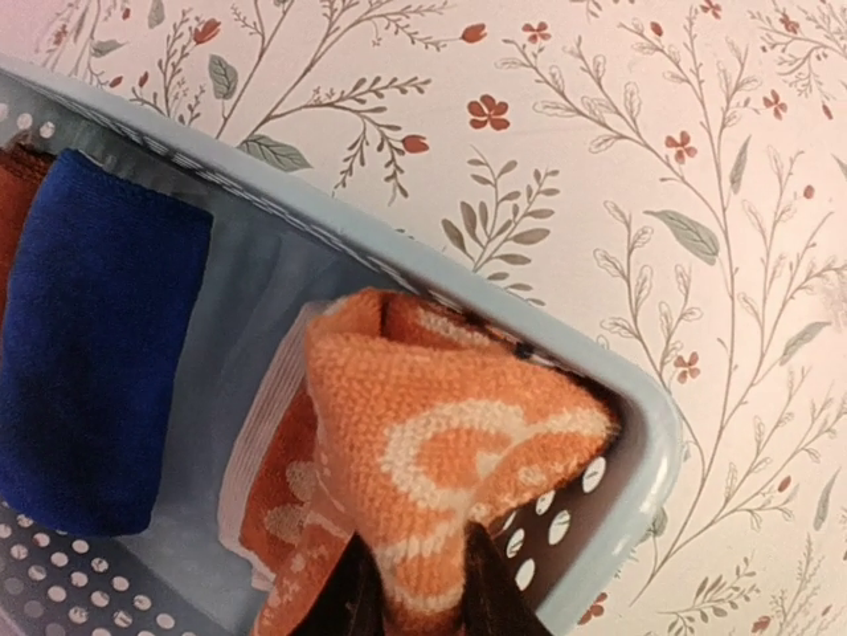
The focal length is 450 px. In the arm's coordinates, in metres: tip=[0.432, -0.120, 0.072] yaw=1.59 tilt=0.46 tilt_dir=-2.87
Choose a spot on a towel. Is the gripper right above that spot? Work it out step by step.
Towel: pixel (107, 272)
Going straight down, the gripper lands at: (421, 540)
Error right in the image ≈ -0.110 m
Error up in the image ≈ 0.066 m
Image right, in the arm's axes = (cos(yaw), sin(yaw)) = (cos(1.59), sin(1.59)) = (-0.019, 1.000)
Image up, in the arm's axes = (-sin(yaw), cos(yaw)) = (-1.000, -0.019)
Move = error right * image right + error up * image up = -0.110 * (-0.019, 1.000) + 0.066 * (-1.000, -0.019) = (-0.064, -0.111) m
Goal = tip + move = (0.432, -0.120) + (-0.064, -0.111) = (0.368, -0.231) m
Distance to move = sqrt((-0.064)^2 + (-0.111)^2) = 0.128 m
Lined up (within 0.02 m)? 0.128 >= 0.02, so no
